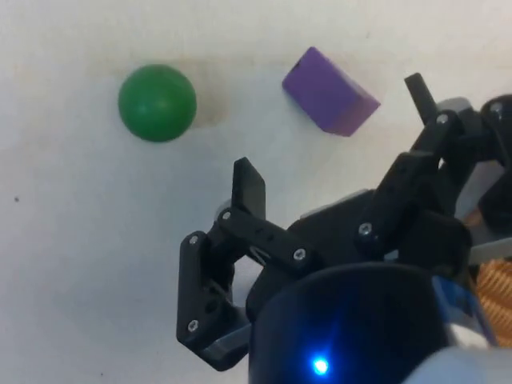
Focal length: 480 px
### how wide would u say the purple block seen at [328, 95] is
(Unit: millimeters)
31 millimeters

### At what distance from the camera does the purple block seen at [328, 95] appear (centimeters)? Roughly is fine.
28 centimeters

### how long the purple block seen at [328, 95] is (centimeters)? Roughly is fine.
6 centimeters

